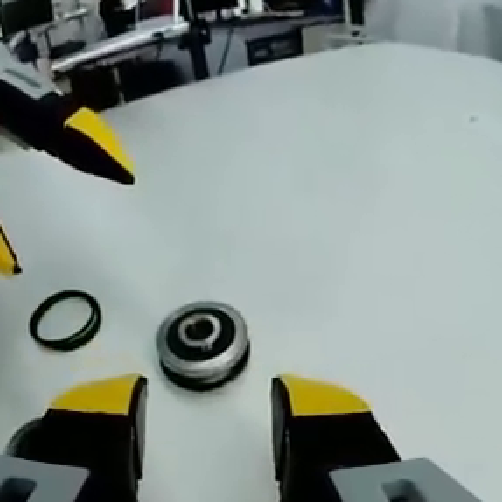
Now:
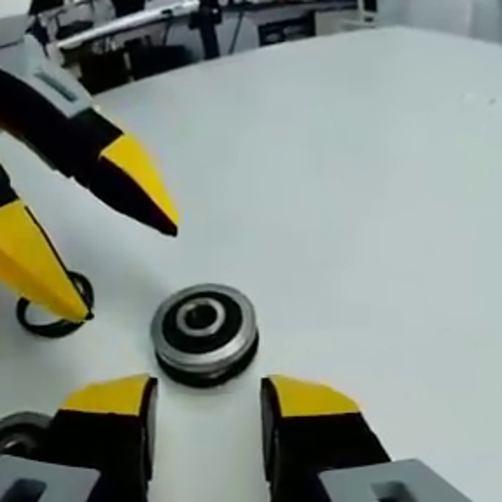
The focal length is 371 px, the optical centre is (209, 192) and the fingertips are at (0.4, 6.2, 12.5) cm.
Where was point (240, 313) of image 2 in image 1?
[234, 327]
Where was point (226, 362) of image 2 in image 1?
[222, 368]
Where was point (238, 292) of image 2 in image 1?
[232, 309]
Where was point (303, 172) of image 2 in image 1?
[291, 193]
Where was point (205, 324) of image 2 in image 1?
[203, 336]
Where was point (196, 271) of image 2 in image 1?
[193, 289]
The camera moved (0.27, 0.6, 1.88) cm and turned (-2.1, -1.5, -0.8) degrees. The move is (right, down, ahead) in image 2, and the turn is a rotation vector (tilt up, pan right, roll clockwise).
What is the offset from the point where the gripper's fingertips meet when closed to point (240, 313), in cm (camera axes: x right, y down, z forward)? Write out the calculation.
Match in image 1: (234, 327)
Lens distortion: small
Corrected for the turn = (234, 327) rotated by (2.1, 1.5, 0.8) degrees = (242, 312)
Disparity in x = 242 − 240 = 2 px, too small to triangulate
Estimated depth ≈ 13.1 cm
Right of the camera ≈ 1.1 cm
Down from the camera ≈ 4.5 cm
From the fingertips = (right, down, depth) − fingertips = (1.1, 4.5, 13.1) − (0.4, 6.2, 12.5) = (0.7, -1.7, 0.6) cm
Between the fingers? maybe
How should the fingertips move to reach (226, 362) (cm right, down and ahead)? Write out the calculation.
Match in image 1: (222, 368)
Lens distortion: too large to triangulate
Estimated depth ≈ 12.2 cm
Right of the camera ≈ 0.6 cm
Down from the camera ≈ 6.0 cm
From the fingertips = (right, down, depth) − fingertips = (0.6, 6.0, 12.2) − (0.4, 6.2, 12.5) = (0.2, -0.2, -0.3) cm
Between the fingers? yes
